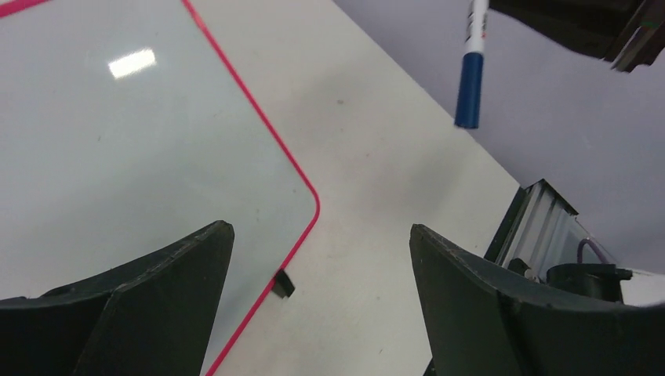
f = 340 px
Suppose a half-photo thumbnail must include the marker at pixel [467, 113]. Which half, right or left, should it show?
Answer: Right.
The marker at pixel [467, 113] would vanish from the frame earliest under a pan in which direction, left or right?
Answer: Left.
